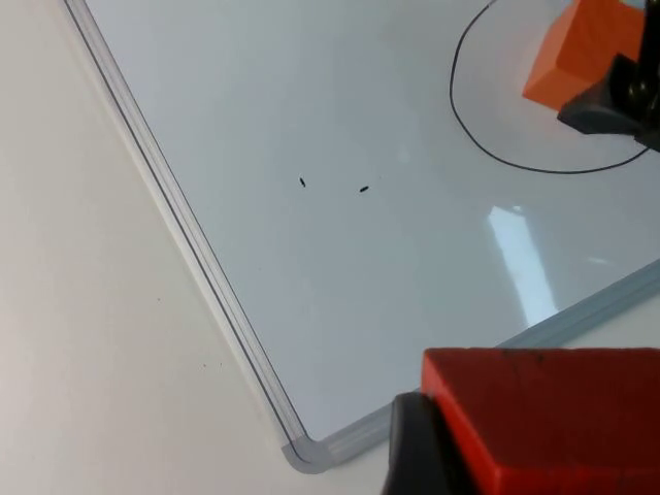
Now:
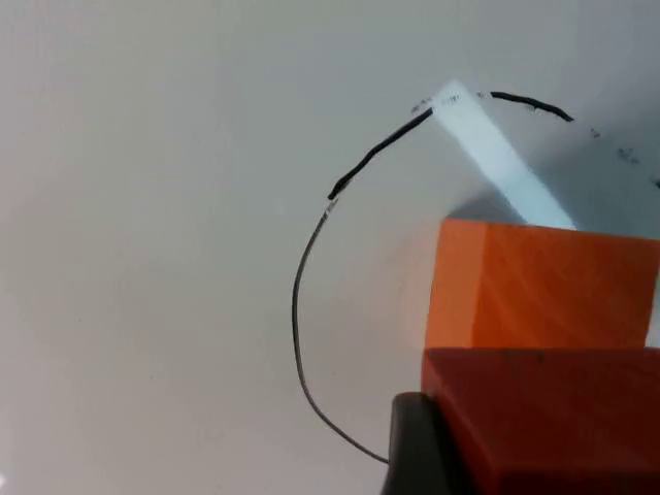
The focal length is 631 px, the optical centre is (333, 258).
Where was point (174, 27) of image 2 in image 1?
out of view
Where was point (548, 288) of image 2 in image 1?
[602, 30]
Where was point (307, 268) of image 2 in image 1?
[466, 39]
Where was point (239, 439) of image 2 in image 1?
[404, 119]
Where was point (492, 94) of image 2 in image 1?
out of view
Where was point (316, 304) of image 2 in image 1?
[465, 59]
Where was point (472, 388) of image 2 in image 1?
on the gripper
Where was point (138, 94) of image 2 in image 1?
out of view
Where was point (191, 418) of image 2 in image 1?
[381, 99]
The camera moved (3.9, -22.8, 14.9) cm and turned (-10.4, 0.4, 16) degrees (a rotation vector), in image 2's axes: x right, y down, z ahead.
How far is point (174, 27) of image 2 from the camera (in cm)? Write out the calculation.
Same point in image 1: out of view, so can't triangulate
Estimated depth: about 21.4 cm
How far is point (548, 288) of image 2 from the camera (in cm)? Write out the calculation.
Same point in image 1: (602, 30)
Lens distortion: small
Corrected for the turn = (602, 30) rotated by (10.4, -0.4, -16) degrees = (526, -182)
Parallax in y = -182 - 288 = -470 px
Pixels from centre = -182 - 258 = -440 px
Depth = (focal length * move down - pixels from centre * move ahead) / parallax = (631 * (-22.8) - (-440) * 14.9) / (-470) = (-14386.8 - (-6556)) / (-470) = -7830.8 / (-470) = 16.7 cm
